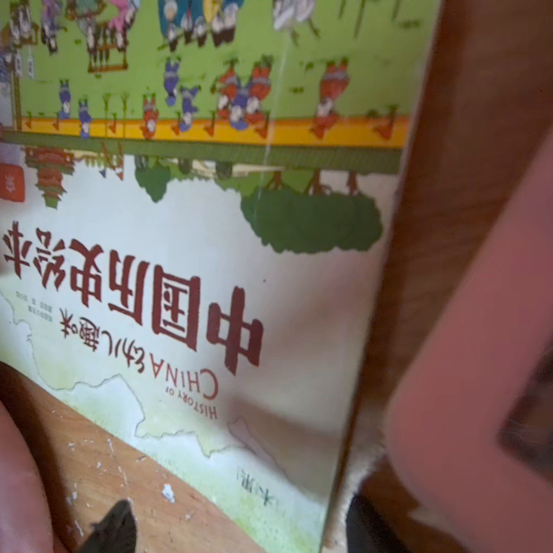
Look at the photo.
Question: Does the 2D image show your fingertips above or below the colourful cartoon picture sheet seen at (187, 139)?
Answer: below

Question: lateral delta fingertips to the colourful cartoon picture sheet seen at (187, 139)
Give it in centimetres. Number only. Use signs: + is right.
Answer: -1.4

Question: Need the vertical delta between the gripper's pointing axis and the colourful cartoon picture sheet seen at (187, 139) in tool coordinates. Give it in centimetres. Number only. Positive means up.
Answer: +8.2

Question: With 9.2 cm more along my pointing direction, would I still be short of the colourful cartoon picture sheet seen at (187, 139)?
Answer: no

